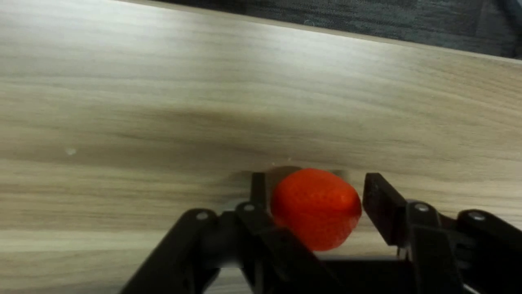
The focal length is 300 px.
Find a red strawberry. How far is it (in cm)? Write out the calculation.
Location: (316, 201)
Edge pixels: (283, 180), (350, 233)
Size in the image = √((350 - 283)² + (233 - 180)²) = 85 px
Actual size ≈ 4.2 cm
Depth = focal length × actual size / size in the image = 300 × 4.2 / 85 = 14.8 cm
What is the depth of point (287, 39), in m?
0.159
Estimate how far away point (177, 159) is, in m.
0.161
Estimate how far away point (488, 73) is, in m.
0.190
